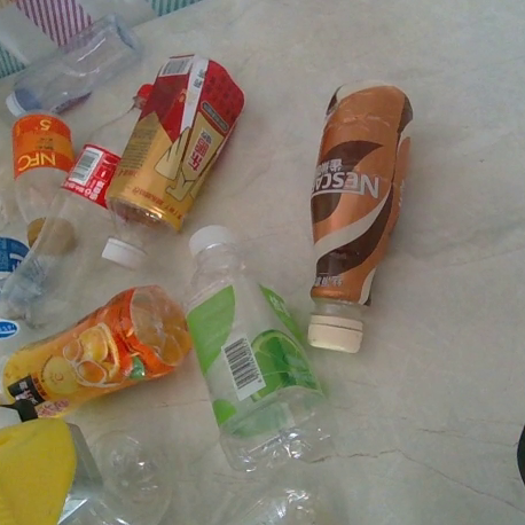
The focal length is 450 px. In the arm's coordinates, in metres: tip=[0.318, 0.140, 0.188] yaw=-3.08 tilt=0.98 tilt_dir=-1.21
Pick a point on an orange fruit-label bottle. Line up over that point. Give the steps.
Orange fruit-label bottle: pixel (88, 354)
Going straight down, the gripper lands at: (434, 470)
Offset right in the picture ≈ -0.204 m
Offset up in the picture ≈ 0.073 m
Picture right, in the arm's axes = (cos(yaw), sin(yaw)) = (cos(-3.08), sin(-3.08)) = (-0.998, -0.062)
Picture up, in the arm's axes = (-sin(yaw), cos(yaw)) = (0.062, -0.998)
Move = offset right · picture right + offset up · picture up = -0.204 · (-0.998, -0.062) + 0.073 · (0.062, -0.998) = (0.208, -0.060) m
Goal = tip + move = (0.318, 0.140) + (0.208, -0.060) = (0.526, 0.080) m
Distance to move = √(0.208² + (-0.060)²) = 0.216 m
Already lined up (within 0.02 m)? 0.216 ≥ 0.02, so no
